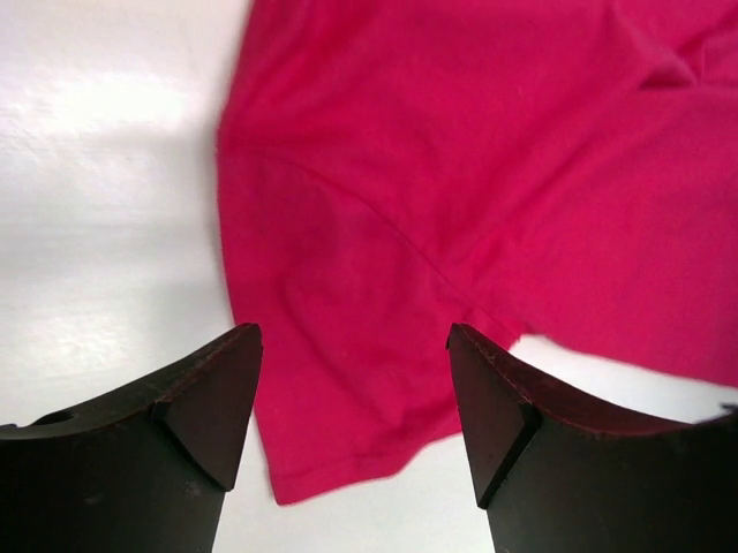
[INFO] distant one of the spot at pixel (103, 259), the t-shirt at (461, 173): The t-shirt at (461, 173).
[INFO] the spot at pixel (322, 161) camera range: 23 centimeters.
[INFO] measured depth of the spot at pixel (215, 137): 21 centimeters.
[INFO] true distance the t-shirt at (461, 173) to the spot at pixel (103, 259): 19 centimeters.
